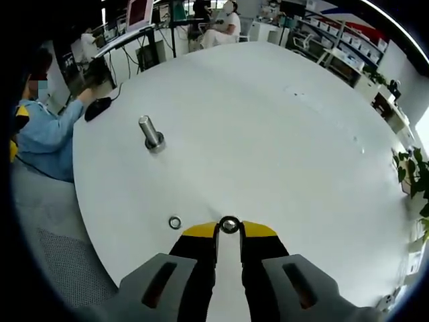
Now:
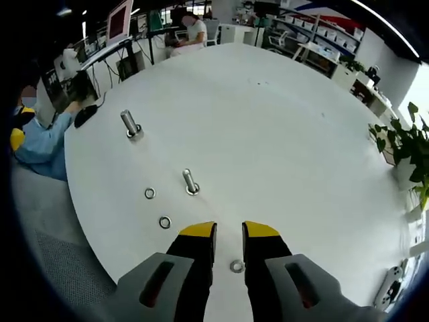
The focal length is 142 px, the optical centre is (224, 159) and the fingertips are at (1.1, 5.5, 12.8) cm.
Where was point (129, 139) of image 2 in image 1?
[148, 148]
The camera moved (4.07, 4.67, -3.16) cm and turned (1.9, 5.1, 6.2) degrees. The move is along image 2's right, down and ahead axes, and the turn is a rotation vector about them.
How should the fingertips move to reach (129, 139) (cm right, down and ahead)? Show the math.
Match in image 1: (148, 148)
Lens distortion: too large to triangulate
Depth ~ 23.8 cm
Right of the camera ~ -19.1 cm
Down from the camera ~ -4.2 cm
Offset = (right, down, depth) - fingertips = (-19.1, -4.2, 23.8) - (1.1, 5.5, 12.8) = (-20.2, -9.7, 11.0) cm
Between the fingers? no
